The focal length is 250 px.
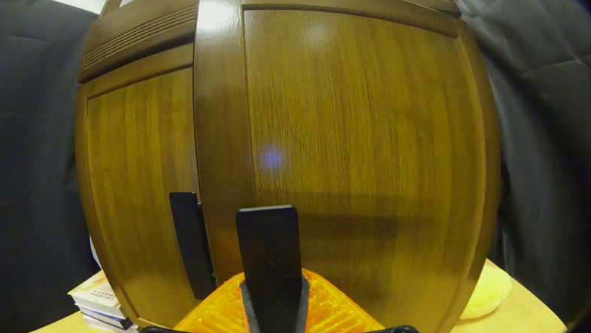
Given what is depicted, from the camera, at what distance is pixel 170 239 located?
25.3 cm

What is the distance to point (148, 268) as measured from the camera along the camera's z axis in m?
0.269

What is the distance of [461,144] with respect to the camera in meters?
0.207

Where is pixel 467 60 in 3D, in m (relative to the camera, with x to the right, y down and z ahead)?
(0.189, -0.129, 0.193)

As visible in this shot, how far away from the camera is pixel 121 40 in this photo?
0.240 m

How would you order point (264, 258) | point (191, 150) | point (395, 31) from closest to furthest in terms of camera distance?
point (264, 258), point (395, 31), point (191, 150)

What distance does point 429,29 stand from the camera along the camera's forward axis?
0.190 meters

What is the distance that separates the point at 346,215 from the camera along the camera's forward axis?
21.1cm

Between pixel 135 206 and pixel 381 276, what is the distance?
303 mm

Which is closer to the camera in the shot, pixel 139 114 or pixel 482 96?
pixel 482 96

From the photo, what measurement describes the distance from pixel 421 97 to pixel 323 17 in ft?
0.410

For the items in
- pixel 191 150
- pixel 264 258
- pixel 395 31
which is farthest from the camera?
pixel 191 150

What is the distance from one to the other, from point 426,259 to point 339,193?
0.134m

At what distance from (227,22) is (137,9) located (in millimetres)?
240

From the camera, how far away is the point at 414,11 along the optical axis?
0.609ft

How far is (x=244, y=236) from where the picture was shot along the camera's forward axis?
122mm

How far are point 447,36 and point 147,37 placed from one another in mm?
362

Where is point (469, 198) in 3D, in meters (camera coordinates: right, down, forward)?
(0.187, 0.038, 0.211)

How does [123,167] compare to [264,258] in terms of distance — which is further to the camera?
[123,167]

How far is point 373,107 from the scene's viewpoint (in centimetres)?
20.2

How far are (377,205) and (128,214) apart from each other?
0.984ft

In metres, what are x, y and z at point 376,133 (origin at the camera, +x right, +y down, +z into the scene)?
(0.072, -0.032, 0.205)
